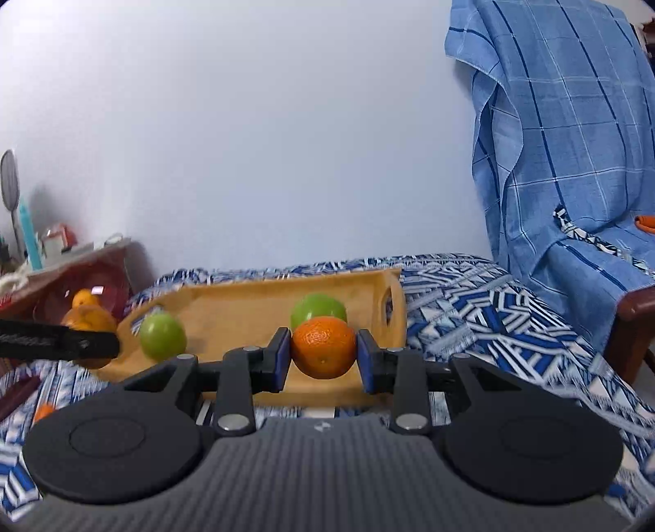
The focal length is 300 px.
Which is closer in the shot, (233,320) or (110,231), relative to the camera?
(233,320)

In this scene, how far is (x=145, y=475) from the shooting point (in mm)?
36

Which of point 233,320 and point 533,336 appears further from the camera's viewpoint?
point 233,320

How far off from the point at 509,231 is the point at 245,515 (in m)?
0.639

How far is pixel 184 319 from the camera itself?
1.364ft

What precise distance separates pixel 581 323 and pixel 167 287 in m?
0.834

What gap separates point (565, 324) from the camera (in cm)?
29.4

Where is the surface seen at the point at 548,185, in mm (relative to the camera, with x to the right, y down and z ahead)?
(455, -153, 484)

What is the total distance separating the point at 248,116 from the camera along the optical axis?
2.137 ft

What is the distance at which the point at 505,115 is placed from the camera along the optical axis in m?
0.473

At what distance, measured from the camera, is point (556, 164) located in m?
0.475

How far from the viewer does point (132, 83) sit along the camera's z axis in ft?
2.108

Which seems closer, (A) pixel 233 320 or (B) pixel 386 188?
(A) pixel 233 320

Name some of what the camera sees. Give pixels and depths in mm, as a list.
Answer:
- blue checked towel (565, 143): 457 mm
- small bright tangerine (324, 347): 128 mm
- patterned blue cloth (471, 311): 353 mm
- tray (246, 303): 445 mm

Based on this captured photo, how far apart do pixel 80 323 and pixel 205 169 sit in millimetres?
617

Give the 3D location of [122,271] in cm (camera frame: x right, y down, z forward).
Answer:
(-39.9, 2.2, 50.8)

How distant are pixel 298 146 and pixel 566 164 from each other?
60.0 cm

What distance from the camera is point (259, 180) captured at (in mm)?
696
